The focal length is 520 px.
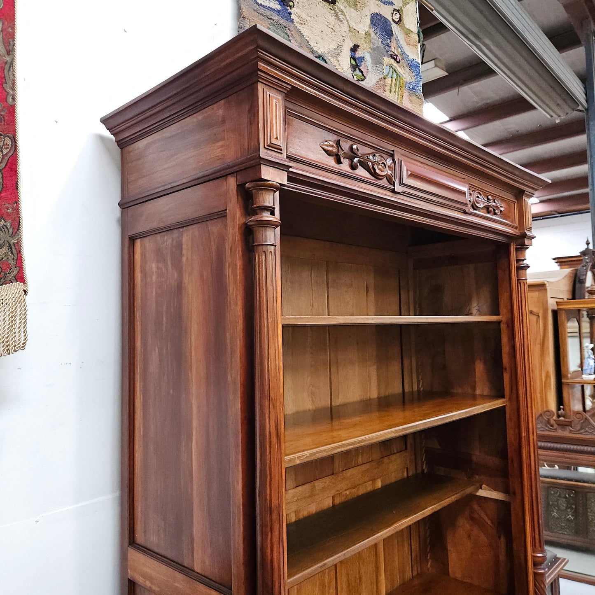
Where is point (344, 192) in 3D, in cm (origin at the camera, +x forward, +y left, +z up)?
(114, -10, 23)

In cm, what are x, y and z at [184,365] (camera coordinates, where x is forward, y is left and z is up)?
(107, 23, -14)

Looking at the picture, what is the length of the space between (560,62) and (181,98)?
2525mm

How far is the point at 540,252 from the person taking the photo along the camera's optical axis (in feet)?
27.0

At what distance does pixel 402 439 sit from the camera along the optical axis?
1934 mm

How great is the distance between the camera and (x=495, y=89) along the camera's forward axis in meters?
3.58

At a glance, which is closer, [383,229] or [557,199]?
[383,229]

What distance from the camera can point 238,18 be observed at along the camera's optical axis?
1.47 m

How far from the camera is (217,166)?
1.01 meters

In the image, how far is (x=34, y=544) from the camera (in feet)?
3.61

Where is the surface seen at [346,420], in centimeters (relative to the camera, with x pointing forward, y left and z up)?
(144, -14, -34)

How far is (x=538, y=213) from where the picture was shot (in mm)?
7664

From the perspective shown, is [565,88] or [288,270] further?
[565,88]

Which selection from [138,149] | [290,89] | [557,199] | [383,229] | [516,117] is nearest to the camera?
[290,89]

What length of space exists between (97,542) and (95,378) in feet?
1.23

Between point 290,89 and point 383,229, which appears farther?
point 383,229

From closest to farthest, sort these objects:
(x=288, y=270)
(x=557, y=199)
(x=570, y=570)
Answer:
1. (x=288, y=270)
2. (x=570, y=570)
3. (x=557, y=199)

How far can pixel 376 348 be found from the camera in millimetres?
1875

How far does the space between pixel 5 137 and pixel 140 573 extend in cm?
97

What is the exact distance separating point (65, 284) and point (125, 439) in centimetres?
38

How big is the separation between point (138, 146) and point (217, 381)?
0.60 metres

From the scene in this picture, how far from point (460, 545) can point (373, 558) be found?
0.37 metres

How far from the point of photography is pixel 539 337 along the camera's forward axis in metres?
3.42
